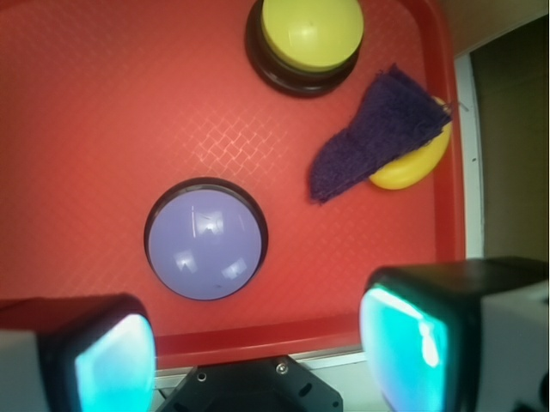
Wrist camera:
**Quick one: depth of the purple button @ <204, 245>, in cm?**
Around 17.8 cm.

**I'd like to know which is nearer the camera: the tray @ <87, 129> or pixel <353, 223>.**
The tray @ <87, 129>.

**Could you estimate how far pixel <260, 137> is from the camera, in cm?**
Around 21.3 cm.

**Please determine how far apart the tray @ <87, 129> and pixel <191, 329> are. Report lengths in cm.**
Around 16.6 cm.

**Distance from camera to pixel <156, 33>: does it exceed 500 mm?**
Nope.

